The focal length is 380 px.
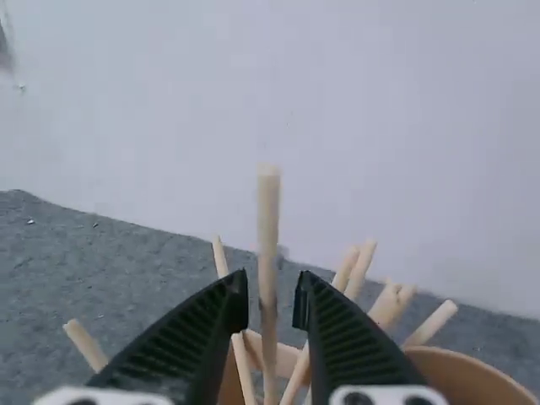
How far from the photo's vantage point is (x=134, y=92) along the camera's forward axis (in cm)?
44.2

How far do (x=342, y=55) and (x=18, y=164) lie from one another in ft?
1.730

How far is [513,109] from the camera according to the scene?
31.3 cm

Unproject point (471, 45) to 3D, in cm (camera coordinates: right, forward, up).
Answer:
(15.1, 29.9, 12.3)

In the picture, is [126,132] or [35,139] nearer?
[126,132]

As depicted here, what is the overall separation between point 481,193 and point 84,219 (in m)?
0.514

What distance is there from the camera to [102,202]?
0.565 meters

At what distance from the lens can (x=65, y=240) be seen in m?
0.521

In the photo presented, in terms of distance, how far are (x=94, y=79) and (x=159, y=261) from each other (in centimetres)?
23.3

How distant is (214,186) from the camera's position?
475 millimetres

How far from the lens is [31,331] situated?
39.6 centimetres

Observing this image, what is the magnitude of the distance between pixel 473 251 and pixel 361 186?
133 millimetres

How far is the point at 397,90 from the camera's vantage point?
338mm

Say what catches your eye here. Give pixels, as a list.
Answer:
- upright chopstick [269, 220]

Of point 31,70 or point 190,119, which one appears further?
point 31,70

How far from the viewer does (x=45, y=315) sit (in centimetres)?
41.4

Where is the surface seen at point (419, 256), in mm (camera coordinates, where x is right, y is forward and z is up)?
(157, 424, -59)
